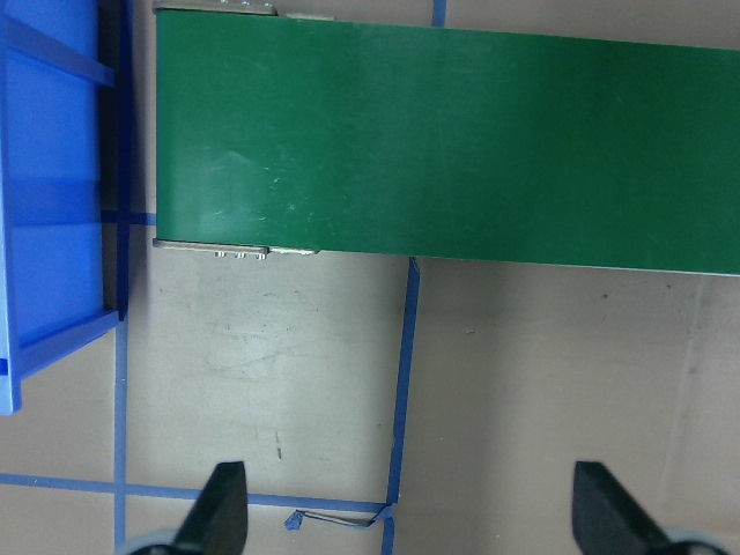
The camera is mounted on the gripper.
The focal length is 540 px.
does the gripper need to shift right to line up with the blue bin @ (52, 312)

No.

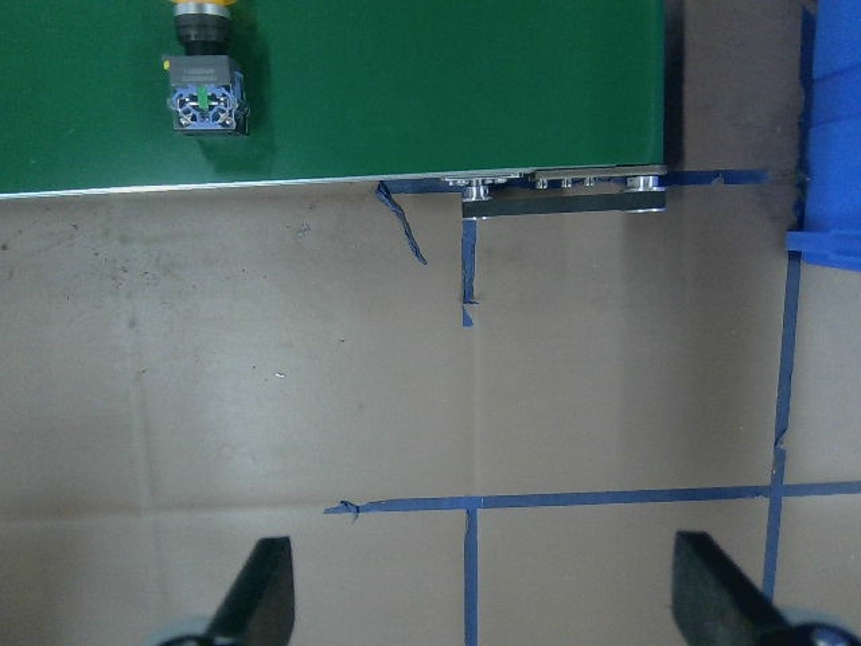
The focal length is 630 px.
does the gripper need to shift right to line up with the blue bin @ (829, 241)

Yes.

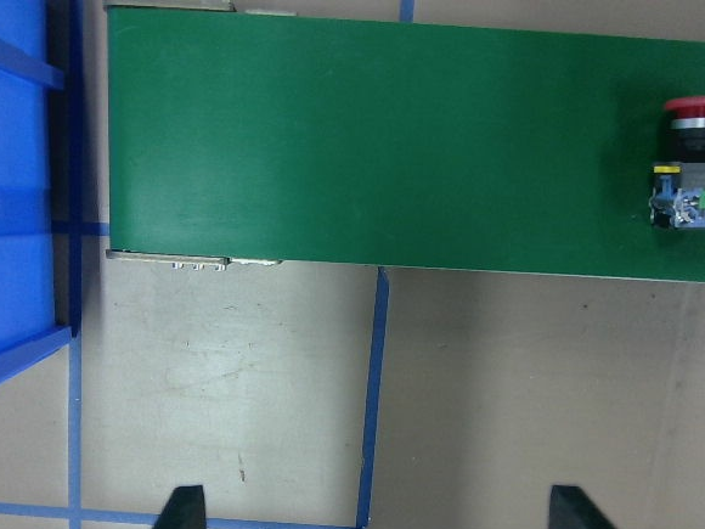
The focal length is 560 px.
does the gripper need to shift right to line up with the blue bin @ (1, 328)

No.

